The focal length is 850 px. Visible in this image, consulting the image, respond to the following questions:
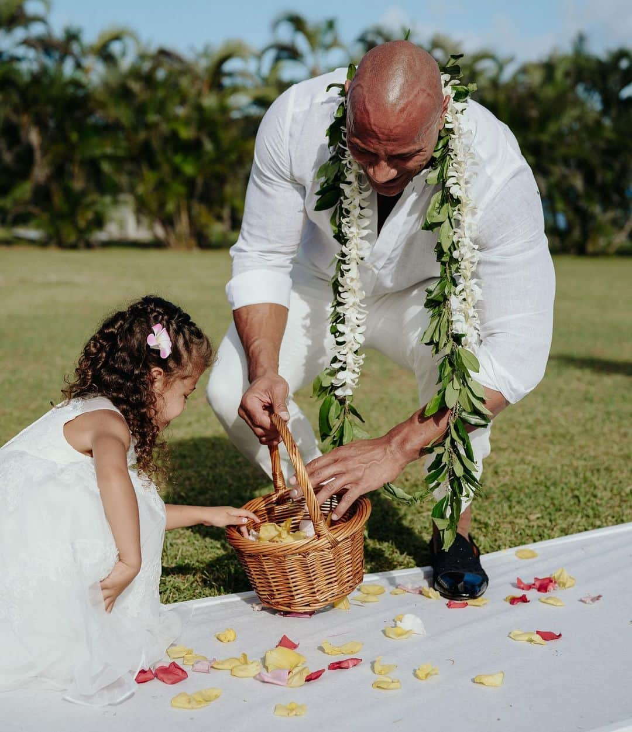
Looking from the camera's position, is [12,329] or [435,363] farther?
[12,329]

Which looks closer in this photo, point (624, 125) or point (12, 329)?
point (12, 329)

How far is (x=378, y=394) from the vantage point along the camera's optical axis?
7047 millimetres

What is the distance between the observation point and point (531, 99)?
24.2m

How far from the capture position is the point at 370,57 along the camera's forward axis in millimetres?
2742

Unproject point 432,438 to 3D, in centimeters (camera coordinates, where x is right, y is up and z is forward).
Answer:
(41, -25, 299)

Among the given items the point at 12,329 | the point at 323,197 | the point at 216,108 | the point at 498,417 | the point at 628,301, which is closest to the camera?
the point at 323,197

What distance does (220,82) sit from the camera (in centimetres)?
2511

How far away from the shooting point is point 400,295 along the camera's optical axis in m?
3.66

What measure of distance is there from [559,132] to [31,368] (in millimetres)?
20369

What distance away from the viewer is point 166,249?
1024 inches

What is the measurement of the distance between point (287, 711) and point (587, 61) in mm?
26328

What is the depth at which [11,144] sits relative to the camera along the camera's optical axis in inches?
969

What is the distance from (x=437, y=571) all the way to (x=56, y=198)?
23128 mm

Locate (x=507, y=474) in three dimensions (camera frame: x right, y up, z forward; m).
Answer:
(1.10, -0.62, 4.89)

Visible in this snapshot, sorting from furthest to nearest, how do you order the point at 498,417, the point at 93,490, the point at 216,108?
1. the point at 216,108
2. the point at 498,417
3. the point at 93,490

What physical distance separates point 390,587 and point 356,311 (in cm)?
108

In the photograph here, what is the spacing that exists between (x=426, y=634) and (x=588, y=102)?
84.3 ft

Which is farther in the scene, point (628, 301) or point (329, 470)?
point (628, 301)

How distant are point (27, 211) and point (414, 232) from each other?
75.7 feet

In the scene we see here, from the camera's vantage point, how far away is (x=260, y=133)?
11.2ft

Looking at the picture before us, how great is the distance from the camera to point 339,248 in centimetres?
348

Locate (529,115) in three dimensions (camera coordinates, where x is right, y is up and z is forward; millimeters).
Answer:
(6045, 7106, 24172)
